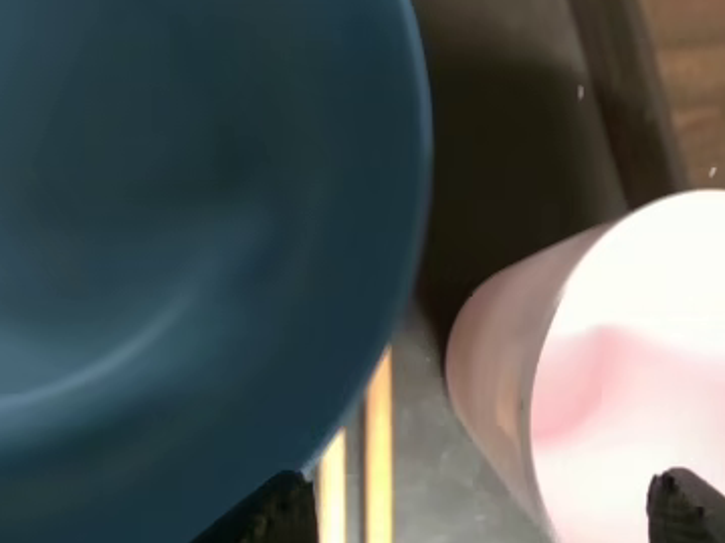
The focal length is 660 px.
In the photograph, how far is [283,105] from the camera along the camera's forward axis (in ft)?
0.55

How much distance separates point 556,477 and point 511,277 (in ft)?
0.18

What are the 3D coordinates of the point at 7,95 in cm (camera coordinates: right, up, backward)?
(-8.2, 4.1, -17.0)

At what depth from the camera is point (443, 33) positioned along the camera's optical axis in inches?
7.42

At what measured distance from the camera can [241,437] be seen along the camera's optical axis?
0.15m

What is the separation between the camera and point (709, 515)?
70 millimetres

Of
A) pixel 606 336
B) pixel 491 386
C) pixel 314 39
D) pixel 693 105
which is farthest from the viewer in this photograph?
pixel 693 105

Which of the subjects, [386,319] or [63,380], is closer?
[386,319]

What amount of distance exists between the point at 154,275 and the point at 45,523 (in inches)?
2.36

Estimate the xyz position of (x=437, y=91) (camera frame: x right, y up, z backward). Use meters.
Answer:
(0.022, 0.052, -0.188)

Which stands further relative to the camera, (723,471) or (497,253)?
(497,253)

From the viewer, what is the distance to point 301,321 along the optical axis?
0.15 meters

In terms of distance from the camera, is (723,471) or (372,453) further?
(372,453)

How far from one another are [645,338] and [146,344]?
12.9 cm

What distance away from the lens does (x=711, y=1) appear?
20.5 cm

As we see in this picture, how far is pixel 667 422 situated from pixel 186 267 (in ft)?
0.42

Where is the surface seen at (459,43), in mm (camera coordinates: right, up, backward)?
(29, 66, -189)

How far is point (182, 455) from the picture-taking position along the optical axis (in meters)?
0.15

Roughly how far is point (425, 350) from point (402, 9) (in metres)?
0.09

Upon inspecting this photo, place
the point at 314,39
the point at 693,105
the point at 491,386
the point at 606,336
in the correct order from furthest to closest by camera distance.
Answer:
the point at 693,105 > the point at 606,336 > the point at 314,39 > the point at 491,386

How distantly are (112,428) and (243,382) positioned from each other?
3.4cm

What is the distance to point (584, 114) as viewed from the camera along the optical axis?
0.19m

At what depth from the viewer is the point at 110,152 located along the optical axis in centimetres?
17.4
